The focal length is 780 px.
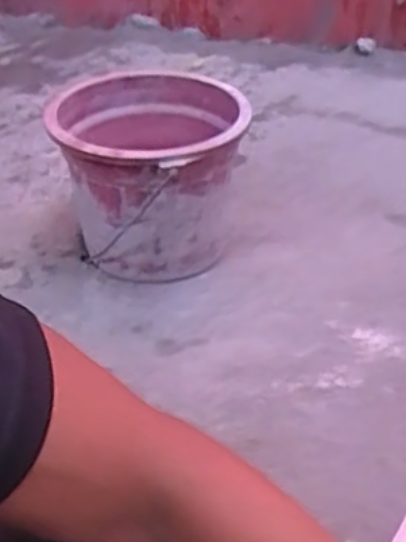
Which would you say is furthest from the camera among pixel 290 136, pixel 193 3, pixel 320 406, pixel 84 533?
pixel 193 3

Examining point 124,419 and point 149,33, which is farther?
point 149,33

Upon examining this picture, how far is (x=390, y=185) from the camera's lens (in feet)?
4.663

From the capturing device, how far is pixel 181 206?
1.085 m

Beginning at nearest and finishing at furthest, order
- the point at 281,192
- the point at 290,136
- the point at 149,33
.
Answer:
the point at 281,192 < the point at 290,136 < the point at 149,33

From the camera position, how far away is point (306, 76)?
74.06 inches

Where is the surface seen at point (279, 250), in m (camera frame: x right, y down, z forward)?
(0.123, -0.033, 1.244)

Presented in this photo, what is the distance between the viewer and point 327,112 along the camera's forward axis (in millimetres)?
1646

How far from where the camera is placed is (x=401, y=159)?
1490mm

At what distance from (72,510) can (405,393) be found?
73.6 cm

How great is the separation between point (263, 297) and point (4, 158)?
71.0cm

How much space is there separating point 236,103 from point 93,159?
0.848 feet

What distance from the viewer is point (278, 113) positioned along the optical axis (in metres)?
1.670

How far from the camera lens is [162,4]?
2349 mm

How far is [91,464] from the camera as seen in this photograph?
0.293m

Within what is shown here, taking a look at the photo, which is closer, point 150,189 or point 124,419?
point 124,419

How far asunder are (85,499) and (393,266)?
988 millimetres

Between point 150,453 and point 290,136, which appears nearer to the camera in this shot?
point 150,453

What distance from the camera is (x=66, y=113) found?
48.02 inches

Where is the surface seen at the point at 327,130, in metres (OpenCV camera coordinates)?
(0.252, -0.283, 1.594)

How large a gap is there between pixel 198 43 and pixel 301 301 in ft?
3.706

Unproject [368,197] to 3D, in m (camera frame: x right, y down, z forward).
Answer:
(0.298, -0.131, 1.400)

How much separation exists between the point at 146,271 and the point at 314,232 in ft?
1.006
